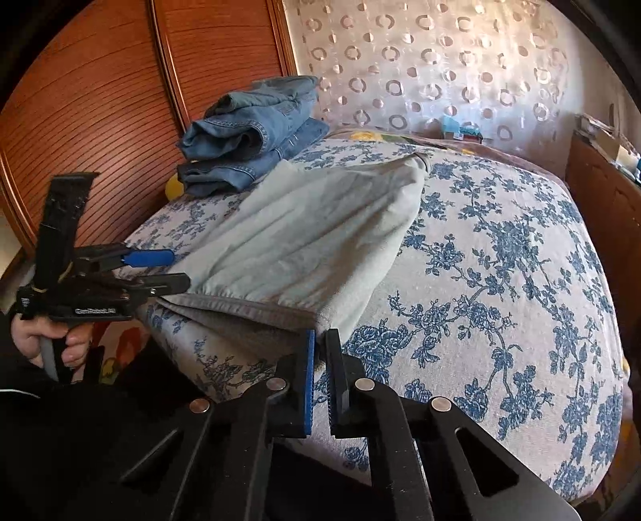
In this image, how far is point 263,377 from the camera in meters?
0.155

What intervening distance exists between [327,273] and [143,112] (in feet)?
2.968

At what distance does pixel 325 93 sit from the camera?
186.5 cm

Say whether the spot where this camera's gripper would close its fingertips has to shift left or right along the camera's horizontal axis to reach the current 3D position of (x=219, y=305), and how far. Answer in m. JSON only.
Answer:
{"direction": "left", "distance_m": 0.079}

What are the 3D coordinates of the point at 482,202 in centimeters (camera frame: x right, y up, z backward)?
(20.2, 8.8, -25.2)

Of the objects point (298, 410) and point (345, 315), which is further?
point (345, 315)

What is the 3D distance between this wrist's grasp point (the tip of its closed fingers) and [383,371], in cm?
5.0

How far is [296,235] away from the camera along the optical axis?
0.240 meters

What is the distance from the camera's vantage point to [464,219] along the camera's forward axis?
234mm

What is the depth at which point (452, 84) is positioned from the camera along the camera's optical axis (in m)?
1.295

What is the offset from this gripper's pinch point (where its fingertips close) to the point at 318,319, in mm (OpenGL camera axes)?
(-1, 10, -18)

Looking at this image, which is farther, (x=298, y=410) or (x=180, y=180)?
(x=180, y=180)

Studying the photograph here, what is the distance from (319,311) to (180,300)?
13.3cm

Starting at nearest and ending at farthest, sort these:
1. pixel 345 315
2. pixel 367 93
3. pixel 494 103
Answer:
1. pixel 345 315
2. pixel 494 103
3. pixel 367 93

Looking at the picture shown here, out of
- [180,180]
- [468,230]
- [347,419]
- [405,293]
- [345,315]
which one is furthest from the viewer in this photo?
[180,180]

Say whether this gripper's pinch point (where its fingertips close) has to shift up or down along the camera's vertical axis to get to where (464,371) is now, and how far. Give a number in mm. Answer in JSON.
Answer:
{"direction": "down", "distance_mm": 26}

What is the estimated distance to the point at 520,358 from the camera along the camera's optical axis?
125mm

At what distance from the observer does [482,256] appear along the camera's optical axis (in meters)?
0.194

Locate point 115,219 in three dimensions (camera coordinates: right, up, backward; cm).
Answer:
(-67.0, 18.2, -61.5)

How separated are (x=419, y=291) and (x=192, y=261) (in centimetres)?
19.9

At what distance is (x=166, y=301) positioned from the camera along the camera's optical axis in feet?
0.691

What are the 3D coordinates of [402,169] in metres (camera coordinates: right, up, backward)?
(0.099, 0.124, -0.267)

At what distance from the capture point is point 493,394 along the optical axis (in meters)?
0.116

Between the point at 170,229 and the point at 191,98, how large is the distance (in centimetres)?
74.3

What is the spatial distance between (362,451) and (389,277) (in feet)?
0.433

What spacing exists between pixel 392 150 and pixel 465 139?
157.4cm
